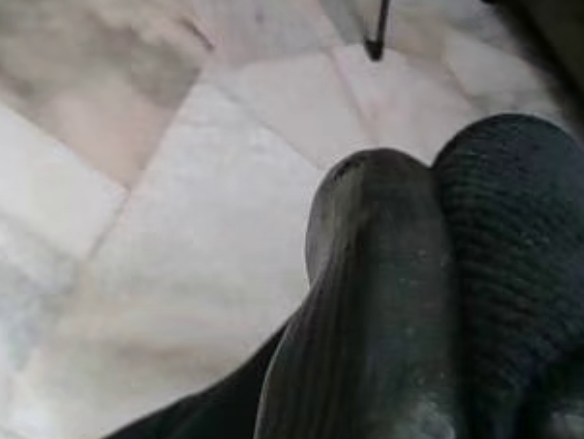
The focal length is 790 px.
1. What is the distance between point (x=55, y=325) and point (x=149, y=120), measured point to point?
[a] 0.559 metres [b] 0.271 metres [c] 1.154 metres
[b]
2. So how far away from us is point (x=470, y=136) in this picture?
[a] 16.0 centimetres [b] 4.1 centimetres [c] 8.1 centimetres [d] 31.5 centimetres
[c]
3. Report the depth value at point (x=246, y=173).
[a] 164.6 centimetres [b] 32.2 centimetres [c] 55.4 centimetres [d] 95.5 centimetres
[d]
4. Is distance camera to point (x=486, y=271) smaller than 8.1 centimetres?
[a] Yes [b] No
[a]
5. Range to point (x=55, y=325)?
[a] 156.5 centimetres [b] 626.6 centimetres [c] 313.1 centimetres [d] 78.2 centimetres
[d]
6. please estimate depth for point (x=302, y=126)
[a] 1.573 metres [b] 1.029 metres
[b]
